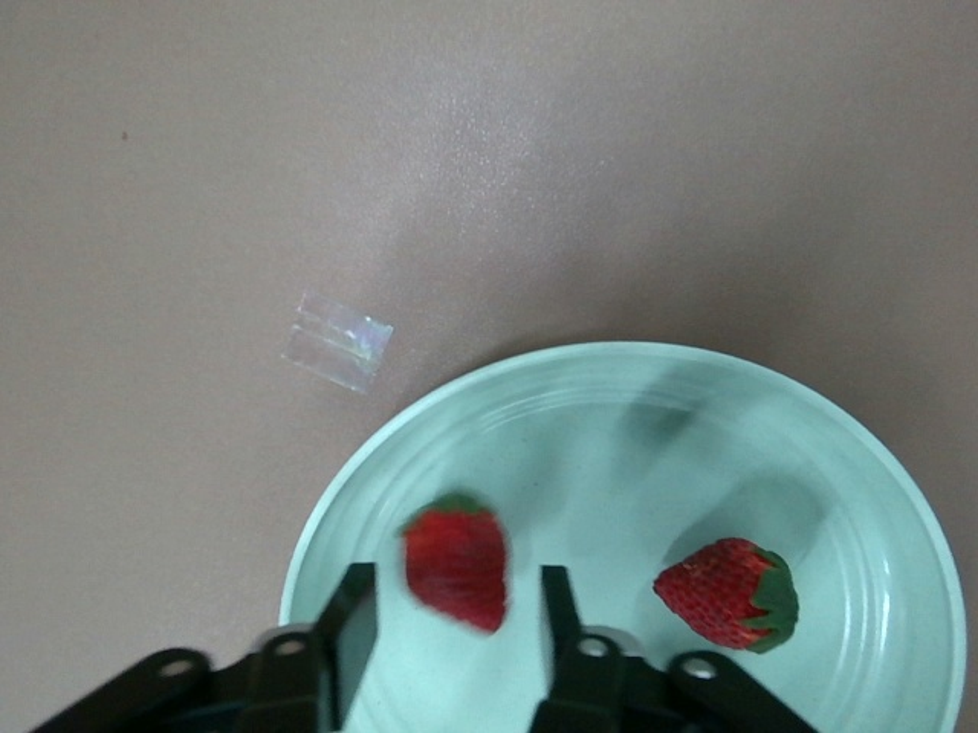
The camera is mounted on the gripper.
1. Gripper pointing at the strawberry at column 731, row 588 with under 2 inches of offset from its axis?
nope
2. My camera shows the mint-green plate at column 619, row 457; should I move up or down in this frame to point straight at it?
up
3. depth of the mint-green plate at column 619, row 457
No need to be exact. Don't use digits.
seven inches
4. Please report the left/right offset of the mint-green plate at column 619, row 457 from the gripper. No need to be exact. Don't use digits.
two inches to the right
